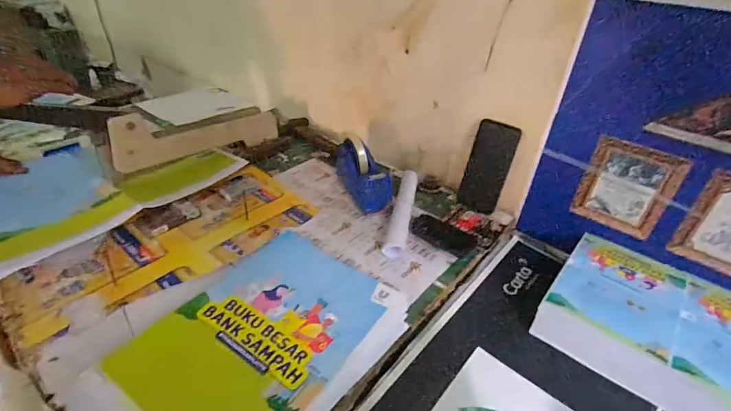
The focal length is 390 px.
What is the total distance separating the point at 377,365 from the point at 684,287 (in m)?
0.486

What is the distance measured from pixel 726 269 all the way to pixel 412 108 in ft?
1.927

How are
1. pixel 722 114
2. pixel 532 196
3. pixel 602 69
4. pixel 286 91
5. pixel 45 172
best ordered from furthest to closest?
1. pixel 286 91
2. pixel 45 172
3. pixel 532 196
4. pixel 602 69
5. pixel 722 114

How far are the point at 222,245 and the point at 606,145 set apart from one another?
64.9 centimetres

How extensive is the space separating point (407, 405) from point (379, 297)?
14.1 centimetres

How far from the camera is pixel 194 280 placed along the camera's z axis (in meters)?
0.595

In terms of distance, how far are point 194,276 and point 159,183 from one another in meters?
0.272

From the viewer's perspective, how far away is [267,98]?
1211 millimetres

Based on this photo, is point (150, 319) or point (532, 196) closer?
point (150, 319)

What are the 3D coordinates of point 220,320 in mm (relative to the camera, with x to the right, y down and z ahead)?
(-189, 150, 513)

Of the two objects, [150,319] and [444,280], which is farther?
[444,280]

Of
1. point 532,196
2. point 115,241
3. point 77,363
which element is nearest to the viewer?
point 77,363

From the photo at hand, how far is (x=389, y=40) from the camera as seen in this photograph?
2.681ft

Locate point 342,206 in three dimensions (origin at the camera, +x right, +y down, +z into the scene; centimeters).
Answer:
(-4.5, 0.2, 77.6)

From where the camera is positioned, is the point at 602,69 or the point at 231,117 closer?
the point at 602,69

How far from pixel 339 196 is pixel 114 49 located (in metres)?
1.880

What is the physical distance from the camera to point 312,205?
77.5 centimetres

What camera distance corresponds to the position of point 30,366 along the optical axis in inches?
18.85

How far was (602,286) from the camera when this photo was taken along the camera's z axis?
1.961ft

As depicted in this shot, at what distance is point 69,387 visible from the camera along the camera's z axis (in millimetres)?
435

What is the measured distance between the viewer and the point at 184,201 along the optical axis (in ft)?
2.497

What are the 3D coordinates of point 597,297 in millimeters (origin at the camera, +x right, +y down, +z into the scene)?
(340, 134, 576)

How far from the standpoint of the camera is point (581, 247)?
26.81 inches
